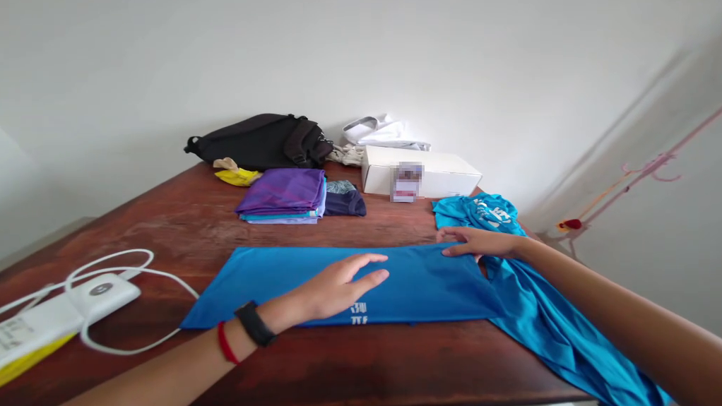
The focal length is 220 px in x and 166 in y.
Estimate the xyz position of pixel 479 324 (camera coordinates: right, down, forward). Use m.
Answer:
(0.182, 0.243, 0.354)

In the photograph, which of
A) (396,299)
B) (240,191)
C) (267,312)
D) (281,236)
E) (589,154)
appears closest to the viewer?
(267,312)

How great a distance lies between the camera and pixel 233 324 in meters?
0.248

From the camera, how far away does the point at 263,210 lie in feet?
1.549

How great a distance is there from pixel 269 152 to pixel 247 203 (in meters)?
0.291

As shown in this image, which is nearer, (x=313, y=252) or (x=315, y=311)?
(x=315, y=311)

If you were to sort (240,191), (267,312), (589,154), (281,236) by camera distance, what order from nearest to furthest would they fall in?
(267,312)
(281,236)
(240,191)
(589,154)

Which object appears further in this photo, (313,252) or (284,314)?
(313,252)

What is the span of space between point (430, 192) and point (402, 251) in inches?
11.33

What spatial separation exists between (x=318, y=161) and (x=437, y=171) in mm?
358

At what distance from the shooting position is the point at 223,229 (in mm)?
482

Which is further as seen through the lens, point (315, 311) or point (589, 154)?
point (589, 154)

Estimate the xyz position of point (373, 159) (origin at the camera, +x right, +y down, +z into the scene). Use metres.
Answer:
(0.035, -0.166, 0.619)

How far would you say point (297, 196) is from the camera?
51.9cm

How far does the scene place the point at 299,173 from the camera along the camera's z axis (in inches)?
24.46

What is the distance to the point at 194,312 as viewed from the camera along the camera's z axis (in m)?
0.317

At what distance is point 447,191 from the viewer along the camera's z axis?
0.651 metres

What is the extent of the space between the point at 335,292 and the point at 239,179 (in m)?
0.511

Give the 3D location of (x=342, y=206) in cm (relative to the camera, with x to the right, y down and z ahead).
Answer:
(-4.7, 0.8, 55.9)

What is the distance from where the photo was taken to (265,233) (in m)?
0.483

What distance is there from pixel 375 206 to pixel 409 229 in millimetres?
133

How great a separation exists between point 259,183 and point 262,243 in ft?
0.666

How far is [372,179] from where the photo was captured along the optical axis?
2.044 feet
